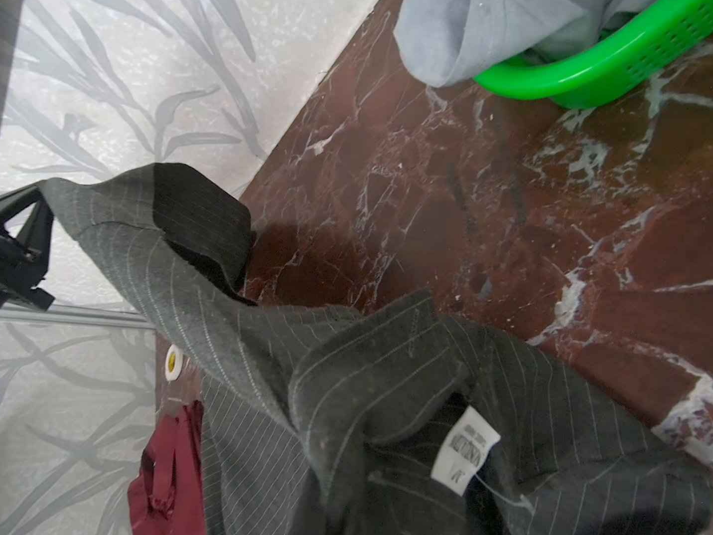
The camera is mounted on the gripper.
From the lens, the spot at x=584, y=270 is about 25 cm away.
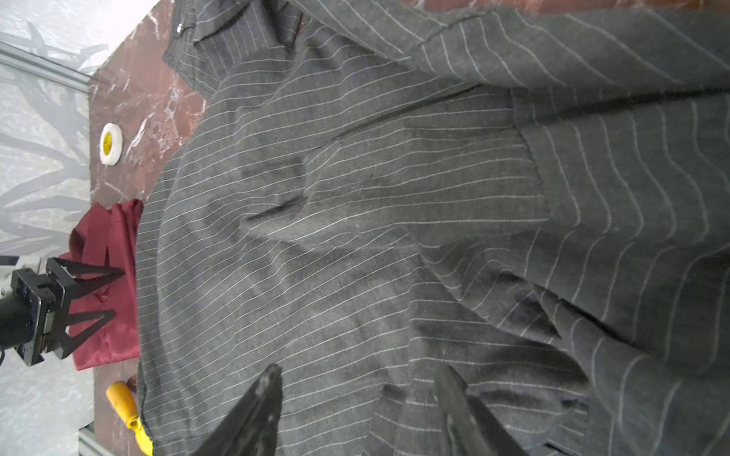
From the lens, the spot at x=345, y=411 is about 22 cm away.
